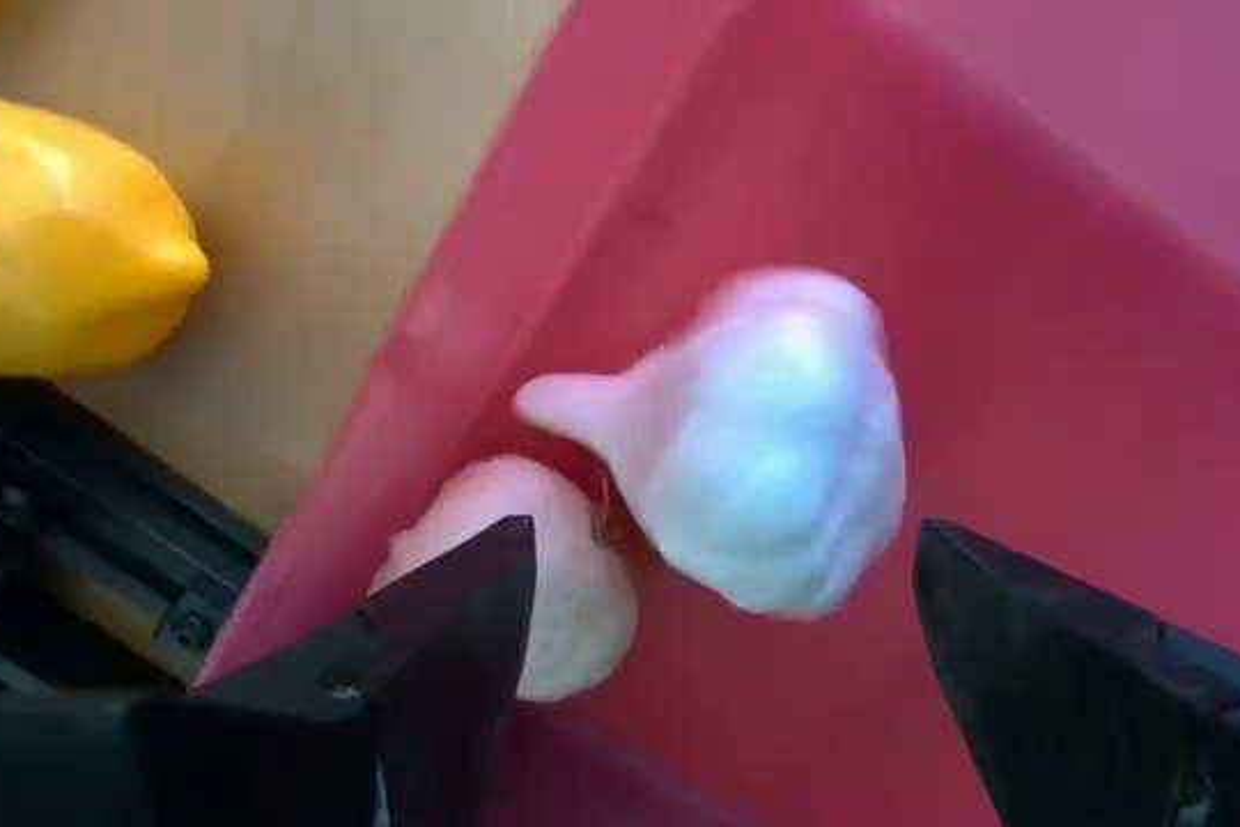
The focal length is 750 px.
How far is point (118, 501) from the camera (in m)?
0.166
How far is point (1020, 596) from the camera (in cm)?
7.9
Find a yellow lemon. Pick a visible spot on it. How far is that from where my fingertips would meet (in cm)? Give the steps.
Where the fingertips would meet: pixel (702, 551), depth ≈ 11.0 cm
Yellow lemon: pixel (47, 256), depth ≈ 12.4 cm
Ahead = object depth - fingertip depth = 12.4 - 11.0 = 1.4 cm
Right of the fingertips ≈ -10.9 cm
Down from the fingertips ≈ -4.7 cm
Total distance = √(ahead² + right² + down²) = √(1.4² + (-10.9)² + (-4.7)²) = 12.0 cm
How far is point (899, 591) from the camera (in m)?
0.178
